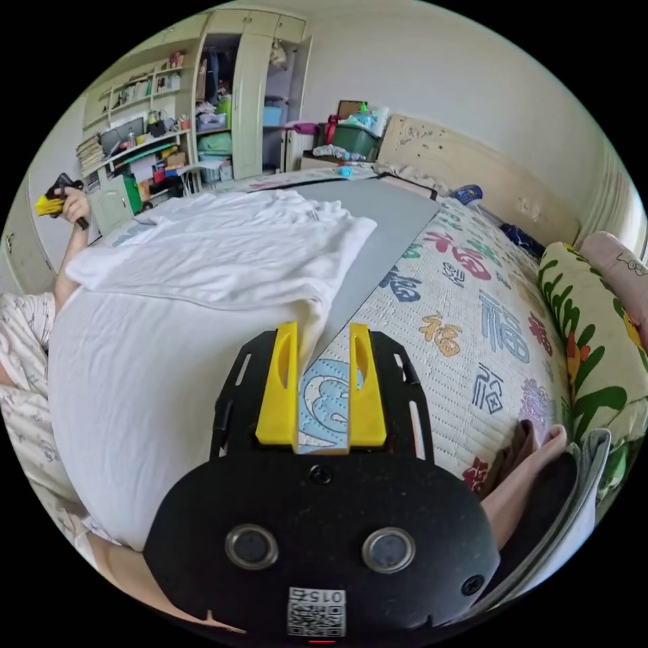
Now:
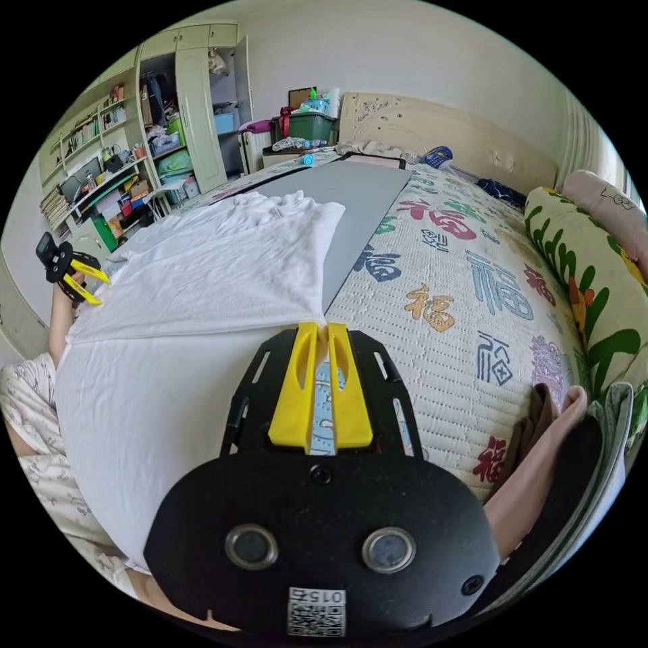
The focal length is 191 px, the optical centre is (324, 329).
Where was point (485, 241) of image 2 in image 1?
[498, 284]
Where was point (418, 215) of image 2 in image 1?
[442, 248]
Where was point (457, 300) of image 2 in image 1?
[465, 331]
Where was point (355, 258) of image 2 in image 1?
[382, 275]
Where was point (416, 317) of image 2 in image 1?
[428, 339]
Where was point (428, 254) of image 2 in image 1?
[446, 286]
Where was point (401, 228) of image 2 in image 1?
[425, 257]
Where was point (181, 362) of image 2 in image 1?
[203, 333]
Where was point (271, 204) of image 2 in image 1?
[309, 207]
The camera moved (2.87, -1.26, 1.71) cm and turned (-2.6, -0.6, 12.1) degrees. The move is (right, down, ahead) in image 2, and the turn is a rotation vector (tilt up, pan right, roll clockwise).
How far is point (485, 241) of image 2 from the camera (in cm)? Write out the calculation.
Same point in image 1: (498, 284)
Lens distortion: too large to triangulate
Depth ≈ 36.4 cm
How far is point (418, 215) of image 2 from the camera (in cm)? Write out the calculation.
Same point in image 1: (442, 248)
Lens distortion: too large to triangulate
Depth ≈ 39.9 cm
